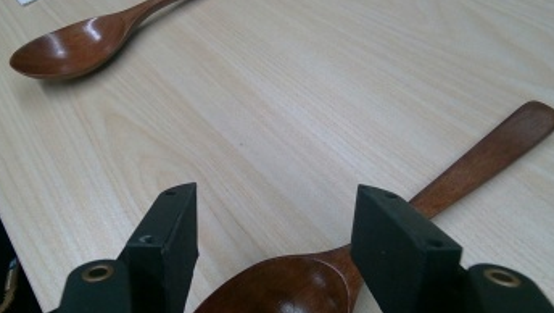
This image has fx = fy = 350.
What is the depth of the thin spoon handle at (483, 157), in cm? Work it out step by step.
Physical span ~ 1.2 cm
Edges: (476, 148), (496, 173)
Span in pixels = sqrt((496 - 476)**2 + (173 - 148)**2) = 32 px
Distance from the camera = focal length * physical span / span in pixels = 350 * 1.2 / 32 = 13.1 cm
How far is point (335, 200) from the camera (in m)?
0.15
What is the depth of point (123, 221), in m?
0.15
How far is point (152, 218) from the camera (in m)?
0.08
